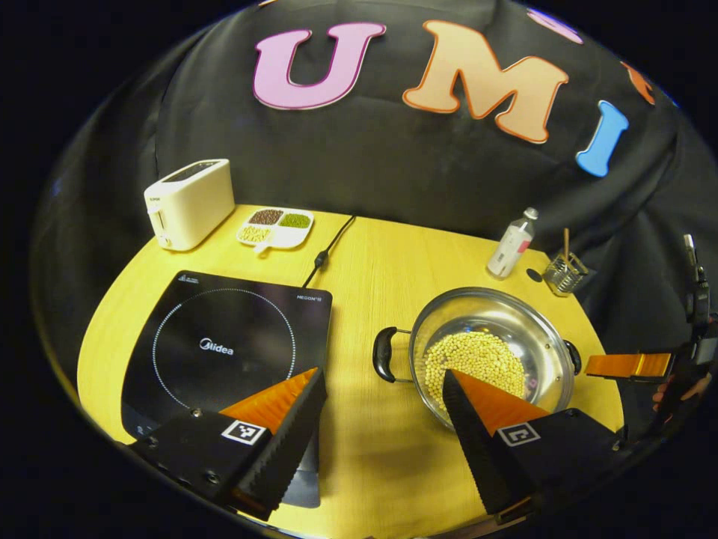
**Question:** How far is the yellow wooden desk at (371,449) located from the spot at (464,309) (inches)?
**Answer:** Looks like 10.0 in.

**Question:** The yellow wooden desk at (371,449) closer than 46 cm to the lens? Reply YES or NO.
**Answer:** YES.

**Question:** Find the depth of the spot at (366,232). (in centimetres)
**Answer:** That's 54.5 cm.

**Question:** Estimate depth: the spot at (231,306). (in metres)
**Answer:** The depth is 0.282 m.

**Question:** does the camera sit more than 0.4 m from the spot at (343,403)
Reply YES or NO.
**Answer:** NO.

